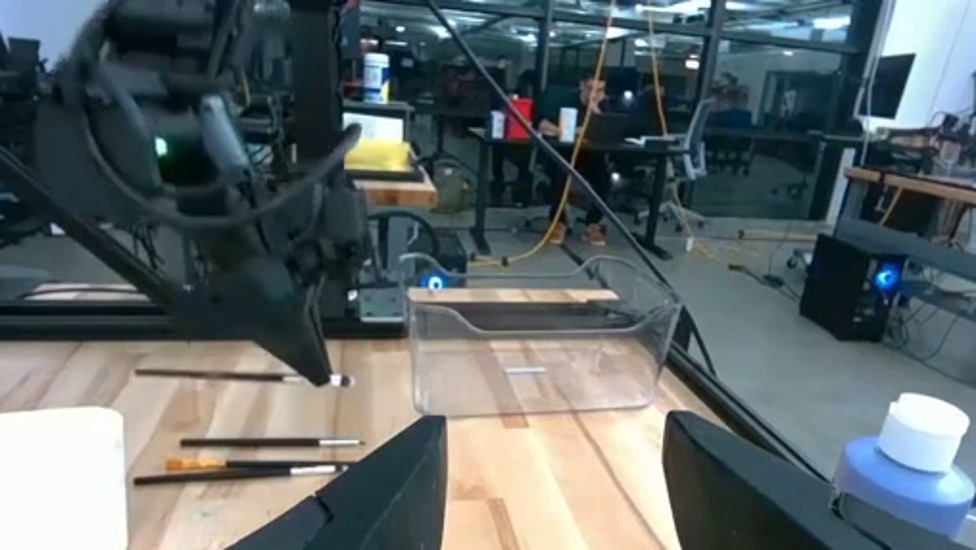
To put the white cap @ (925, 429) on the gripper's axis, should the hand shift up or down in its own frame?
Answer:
down
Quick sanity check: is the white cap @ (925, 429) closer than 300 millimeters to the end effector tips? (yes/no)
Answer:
yes
